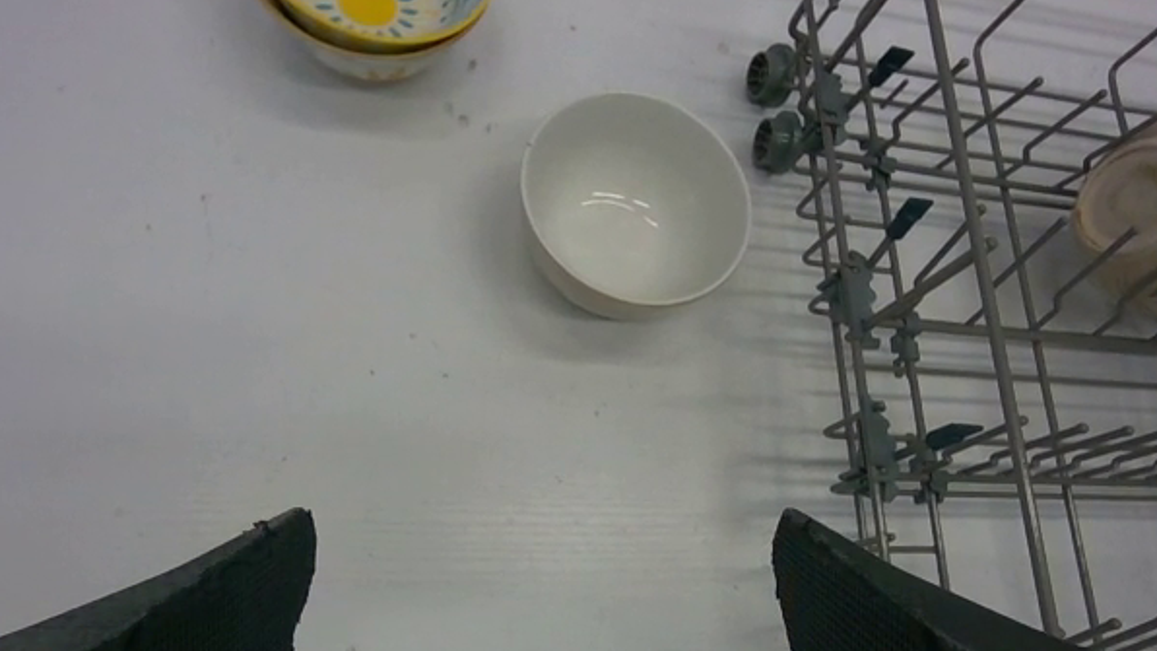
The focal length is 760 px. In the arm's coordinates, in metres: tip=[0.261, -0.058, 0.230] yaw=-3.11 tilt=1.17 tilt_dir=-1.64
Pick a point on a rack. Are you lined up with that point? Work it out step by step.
Rack: at (963, 152)
Where the gripper would land if it went straight down: (450, 631)
Error right in the picture ≈ 0.227 m
Error up in the picture ≈ 0.220 m
Picture right, in the arm's axes = (cos(yaw), sin(yaw)) = (cos(-3.11), sin(-3.11)) = (-1.000, -0.032)
Picture up, in the arm's axes = (-sin(yaw), cos(yaw)) = (0.032, -1.000)
Move = error right * picture right + error up * picture up = 0.227 * (-1.000, -0.032) + 0.220 * (0.032, -1.000) = (-0.220, -0.227) m
Goal = tip + move = (0.261, -0.058) + (-0.220, -0.227) = (0.041, -0.285) m
Length of the move = sqrt((-0.220)^2 + (-0.227)^2) = 0.316 m
Lined up (within 0.02 m)? 0.316 >= 0.02, so no
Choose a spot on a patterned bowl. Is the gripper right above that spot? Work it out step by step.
Patterned bowl: at (367, 68)
Where the gripper would land if it went straight down: (450, 631)
Error right in the picture ≈ -0.057 m
Error up in the picture ≈ 0.265 m
Picture right, in the arm's axes = (cos(yaw), sin(yaw)) = (cos(-3.11), sin(-3.11)) = (-1.000, -0.032)
Picture up, in the arm's axes = (-sin(yaw), cos(yaw)) = (0.032, -1.000)
Move = error right * picture right + error up * picture up = -0.057 * (-1.000, -0.032) + 0.265 * (0.032, -1.000) = (0.065, -0.263) m
Goal = tip + move = (0.261, -0.058) + (0.065, -0.263) = (0.326, -0.321) m
Length of the move = sqrt(0.065^2 + (-0.263)^2) = 0.271 m
Lined up (within 0.02 m)? 0.271 >= 0.02, so no
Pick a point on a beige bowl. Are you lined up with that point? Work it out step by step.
Beige bowl: at (1136, 191)
Where the gripper would land if it went straight down: (450, 631)
Error right in the picture ≈ 0.340 m
Error up in the picture ≈ 0.221 m
Picture right, in the arm's axes = (cos(yaw), sin(yaw)) = (cos(-3.11), sin(-3.11)) = (-1.000, -0.032)
Picture up, in the arm's axes = (-sin(yaw), cos(yaw)) = (0.032, -1.000)
Move = error right * picture right + error up * picture up = 0.340 * (-1.000, -0.032) + 0.221 * (0.032, -1.000) = (-0.333, -0.232) m
Goal = tip + move = (0.261, -0.058) + (-0.333, -0.232) = (-0.072, -0.290) m
Length of the move = sqrt((-0.333)^2 + (-0.232)^2) = 0.406 m
Lined up (within 0.02 m)? 0.406 >= 0.02, so no
